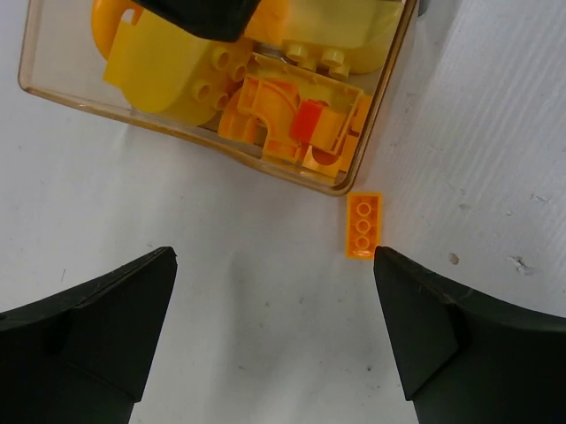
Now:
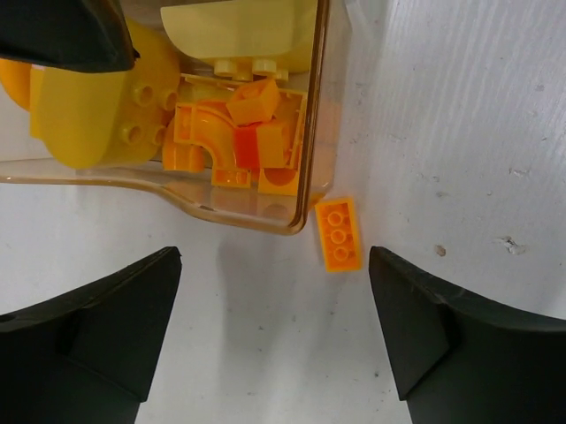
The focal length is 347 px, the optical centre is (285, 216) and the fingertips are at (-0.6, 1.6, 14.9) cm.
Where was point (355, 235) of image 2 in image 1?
[378, 229]
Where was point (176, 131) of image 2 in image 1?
[241, 98]
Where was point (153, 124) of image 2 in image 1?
[219, 89]
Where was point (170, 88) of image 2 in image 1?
[241, 62]
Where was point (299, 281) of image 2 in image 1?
[315, 264]
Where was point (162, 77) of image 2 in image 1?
[237, 50]
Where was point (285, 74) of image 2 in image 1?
[346, 71]
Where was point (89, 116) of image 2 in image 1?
[169, 66]
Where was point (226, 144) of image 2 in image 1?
[283, 120]
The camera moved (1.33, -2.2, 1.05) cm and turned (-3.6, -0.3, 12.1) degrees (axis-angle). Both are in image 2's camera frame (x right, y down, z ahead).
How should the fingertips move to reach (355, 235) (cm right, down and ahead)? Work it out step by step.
Same point in image 1: (378, 229)
Lens distortion: small
With the camera's turn undone = (378, 229) rotated by (3.6, 0.3, -12.1) degrees = (378, 187)
Shift in y = 187 - 235 = -48 px
Pixels from centre = 187 - 216 = -29 px
Depth = (focal length × move down - pixels from centre × move ahead) / shift = (347 × (-2.2) - (-29) × 1.05) / (-48) = (-763.4 - (-30.45)) / (-48) = -732.95 / (-48) = 15.3 cm
Right of the camera = (x - centre x) × depth / focal length = (355 - 285) × 15.3 / 347 = 3.1 cm
Down from the camera = (y - centre y) × depth / focal length = (235 - 216) × 15.3 / 347 = 0.8 cm
Offset = (right, down, depth) - fingertips = (3.1, 0.8, 15.3) - (-0.6, 1.6, 14.9) = (3.7, -0.8, 0.4) cm
Would the fingertips close on that exact spot? maybe
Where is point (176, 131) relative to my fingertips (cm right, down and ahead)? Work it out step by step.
Same point in image 1: (241, 98)
Lens distortion: small
With the camera's turn undone = (241, 98) rotated by (3.6, 0.3, -12.1) degrees = (215, 85)
Shift in y = 85 - 131 = -46 px
Pixels from centre = 85 - 216 = -131 px
Depth = (focal length × move down - pixels from centre × move ahead) / shift = (347 × (-2.2) - (-131) × 1.05) / (-46) = (-763.4 - (-137.55)) / (-46) = -625.85 / (-46) = 13.6 cm
Right of the camera = (x - centre x) × depth / focal length = (176 - 285) × 13.6 / 347 = -4.3 cm
Down from the camera = (y - centre y) × depth / focal length = (131 - 216) × 13.6 / 347 = -3.3 cm
Offset = (right, down, depth) - fingertips = (-4.3, -3.3, 13.6) - (-0.6, 1.6, 14.9) = (-3.7, -4.9, -1.3) cm
Would the fingertips close on that exact spot? no
